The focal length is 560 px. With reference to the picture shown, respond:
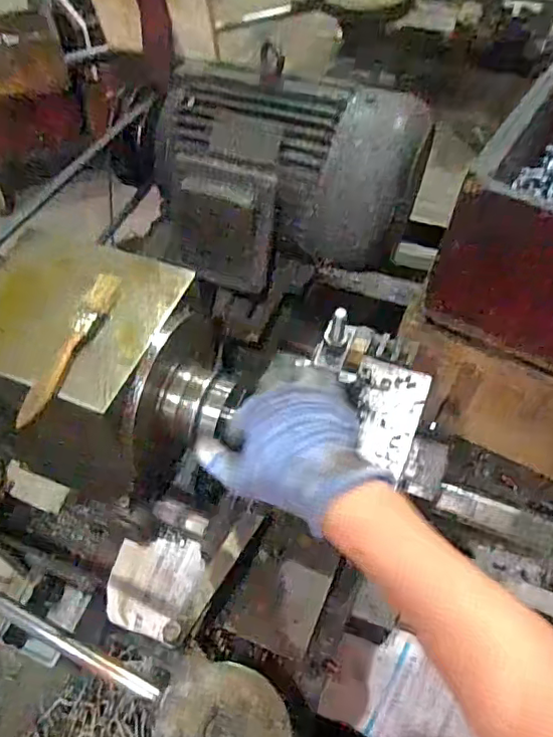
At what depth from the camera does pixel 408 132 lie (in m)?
0.655

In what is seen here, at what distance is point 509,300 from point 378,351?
0.429 feet

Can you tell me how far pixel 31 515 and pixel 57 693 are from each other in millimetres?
719

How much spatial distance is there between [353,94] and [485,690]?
59.1cm

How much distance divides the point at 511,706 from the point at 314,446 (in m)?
0.176

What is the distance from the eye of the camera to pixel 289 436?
371 mm

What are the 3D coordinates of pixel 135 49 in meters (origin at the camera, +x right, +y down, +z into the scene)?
(-0.225, -0.483, 0.932)

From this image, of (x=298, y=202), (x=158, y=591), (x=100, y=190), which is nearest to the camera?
(x=158, y=591)

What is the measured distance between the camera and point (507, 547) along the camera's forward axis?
53.6 cm

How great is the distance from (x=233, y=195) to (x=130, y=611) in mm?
477

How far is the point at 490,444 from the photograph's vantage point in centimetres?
70.1

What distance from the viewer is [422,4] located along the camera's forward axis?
1.183 metres

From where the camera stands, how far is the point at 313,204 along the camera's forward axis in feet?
2.185

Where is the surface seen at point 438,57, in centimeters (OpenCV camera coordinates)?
(29.4, -56.7, 118.8)

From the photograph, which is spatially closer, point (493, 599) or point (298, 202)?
point (493, 599)

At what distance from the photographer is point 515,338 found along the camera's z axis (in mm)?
600

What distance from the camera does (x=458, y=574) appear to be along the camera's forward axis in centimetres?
31.6

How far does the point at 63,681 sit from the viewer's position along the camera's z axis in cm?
111.9

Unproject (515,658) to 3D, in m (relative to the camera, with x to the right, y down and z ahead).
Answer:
(0.120, 0.148, 0.280)

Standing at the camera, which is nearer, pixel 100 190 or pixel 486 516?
pixel 486 516

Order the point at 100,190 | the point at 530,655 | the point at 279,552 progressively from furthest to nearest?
the point at 100,190 → the point at 279,552 → the point at 530,655

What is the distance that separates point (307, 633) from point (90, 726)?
931mm
